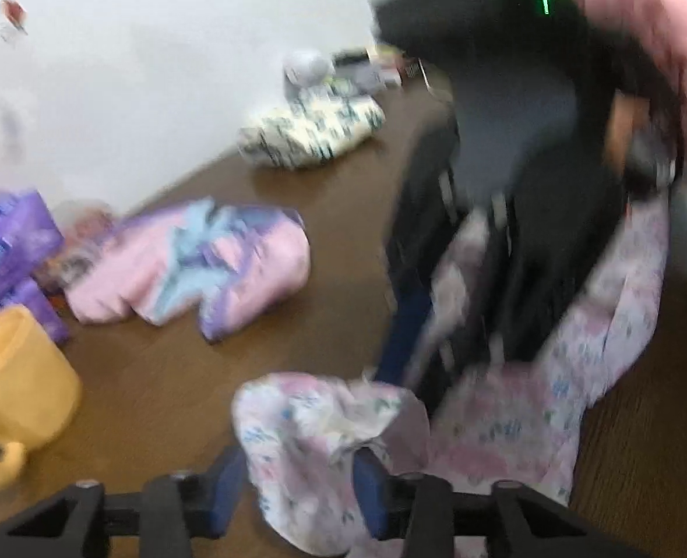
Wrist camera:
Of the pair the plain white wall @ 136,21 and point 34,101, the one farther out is the plain white wall @ 136,21.
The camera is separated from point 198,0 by 62 cm.
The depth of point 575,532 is 7 cm.
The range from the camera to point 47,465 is 23 cm.
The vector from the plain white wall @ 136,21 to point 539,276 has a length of 70 cm.
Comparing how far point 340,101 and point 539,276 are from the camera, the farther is point 340,101.
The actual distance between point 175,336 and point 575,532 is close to 31 cm.
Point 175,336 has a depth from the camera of 32 cm.
